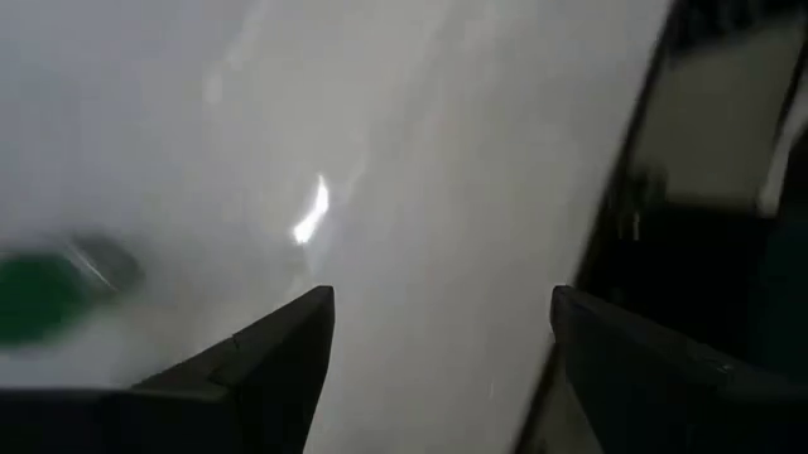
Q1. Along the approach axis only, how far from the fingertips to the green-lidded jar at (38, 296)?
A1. 56 mm.

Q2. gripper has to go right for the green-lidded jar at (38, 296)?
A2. No.

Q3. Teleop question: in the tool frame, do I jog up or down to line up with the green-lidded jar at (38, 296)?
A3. Down.

